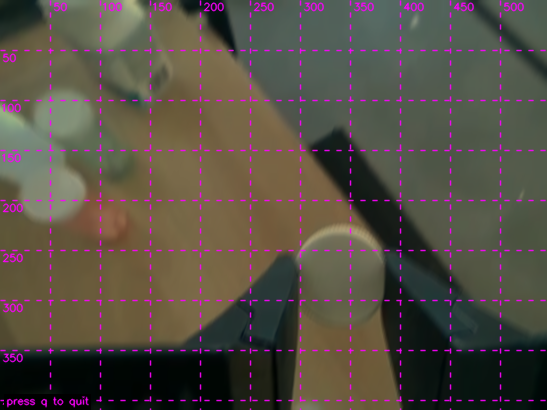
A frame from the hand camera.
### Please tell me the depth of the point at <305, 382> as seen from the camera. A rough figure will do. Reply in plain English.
203mm from the camera.

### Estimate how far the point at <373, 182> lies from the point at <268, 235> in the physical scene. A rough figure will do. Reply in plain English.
Around 636mm.

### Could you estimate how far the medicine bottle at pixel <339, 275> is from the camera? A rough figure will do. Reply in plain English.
Maybe 102mm.

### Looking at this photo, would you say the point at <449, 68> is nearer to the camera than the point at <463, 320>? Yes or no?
no

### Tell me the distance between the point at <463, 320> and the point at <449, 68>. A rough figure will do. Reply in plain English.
It comes to 1649mm.

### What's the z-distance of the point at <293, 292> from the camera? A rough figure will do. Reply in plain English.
Maybe 81mm.

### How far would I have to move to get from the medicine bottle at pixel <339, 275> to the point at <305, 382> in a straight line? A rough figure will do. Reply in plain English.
About 128mm, straight-line.

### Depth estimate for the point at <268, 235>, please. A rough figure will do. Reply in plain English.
Close to 230mm.

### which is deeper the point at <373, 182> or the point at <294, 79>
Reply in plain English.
The point at <294, 79> is more distant.

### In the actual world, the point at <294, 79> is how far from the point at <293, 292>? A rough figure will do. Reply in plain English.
About 1467mm, straight-line.

